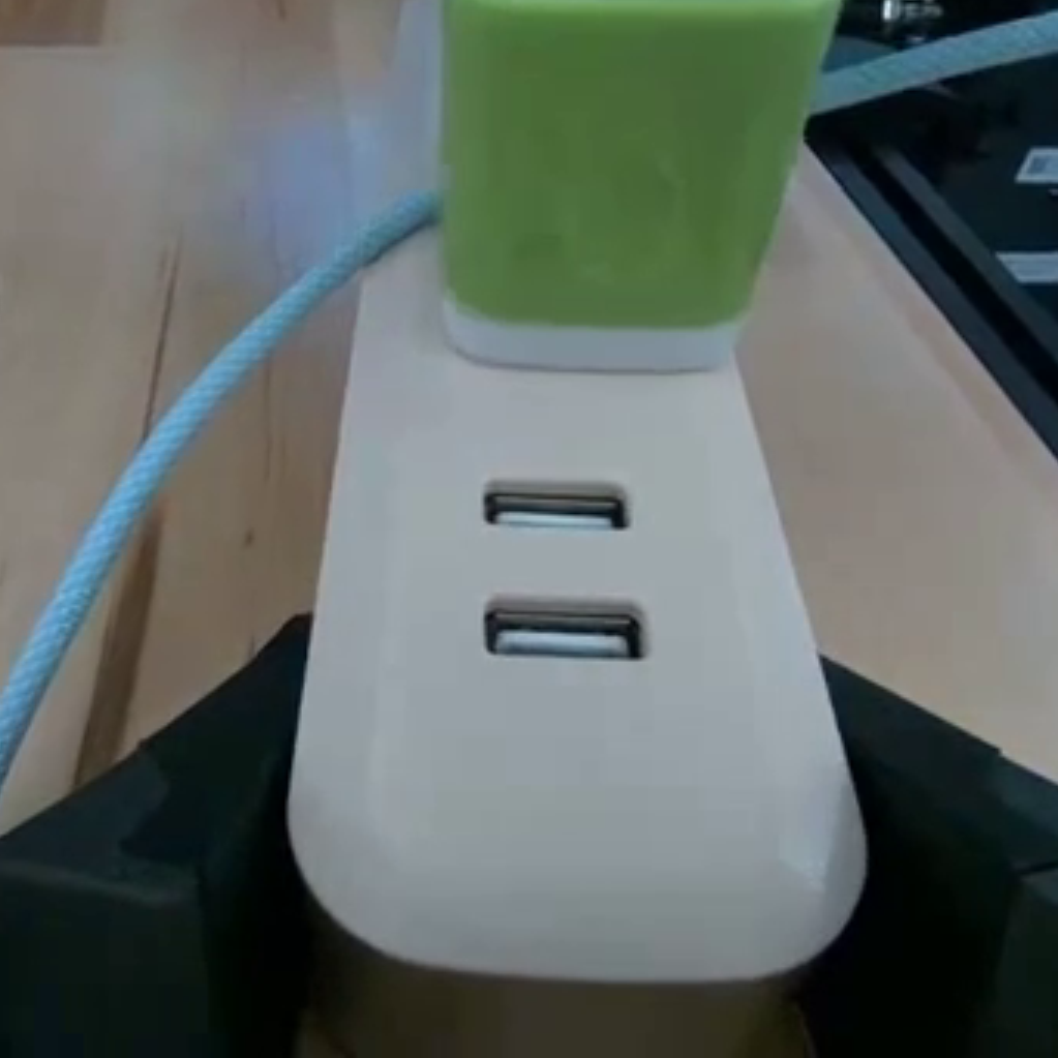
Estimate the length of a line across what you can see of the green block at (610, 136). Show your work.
Physical size ≈ 3.3 cm
Edge pixels: (445, 136), (798, 136)
Apparent size = 798 − 445 = 353 px
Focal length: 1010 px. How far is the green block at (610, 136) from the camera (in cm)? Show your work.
Depth = focal length × physical size / apparent size = 1010 × 3.3 / 353 = 9.4 cm
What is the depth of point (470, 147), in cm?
9.7
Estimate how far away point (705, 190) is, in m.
0.097
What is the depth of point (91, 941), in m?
0.054
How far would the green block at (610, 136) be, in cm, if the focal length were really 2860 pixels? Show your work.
Depth = focal length × physical size / apparent size = 2860 × 3.3 / 353 = 26.7 cm
